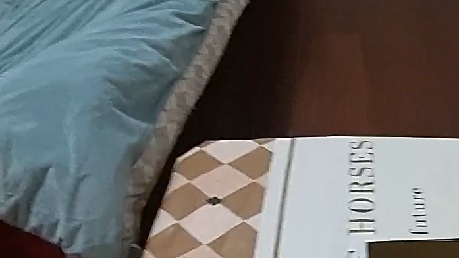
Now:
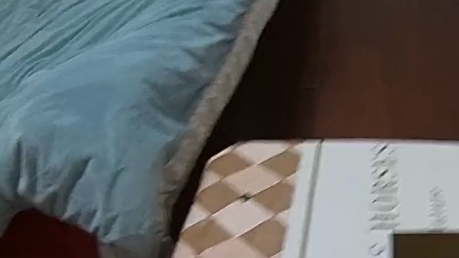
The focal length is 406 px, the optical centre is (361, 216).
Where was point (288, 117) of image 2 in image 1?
[264, 112]
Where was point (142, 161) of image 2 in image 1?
[105, 166]
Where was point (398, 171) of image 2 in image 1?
[376, 169]
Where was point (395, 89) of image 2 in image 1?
[376, 77]
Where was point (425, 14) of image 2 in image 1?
[408, 0]
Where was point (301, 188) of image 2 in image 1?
[273, 190]
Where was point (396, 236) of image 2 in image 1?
[373, 245]
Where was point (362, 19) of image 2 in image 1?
[343, 6]
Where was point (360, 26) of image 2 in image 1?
[341, 13]
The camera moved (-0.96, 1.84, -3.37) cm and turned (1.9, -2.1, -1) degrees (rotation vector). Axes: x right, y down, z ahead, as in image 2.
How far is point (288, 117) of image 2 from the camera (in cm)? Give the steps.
Match in image 1: (264, 112)
Lens distortion: too large to triangulate
Depth by eye ≈ 132.9 cm
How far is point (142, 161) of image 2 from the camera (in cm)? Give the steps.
Match in image 1: (105, 166)
Lens distortion: too large to triangulate
Depth by eye ≈ 43.5 cm
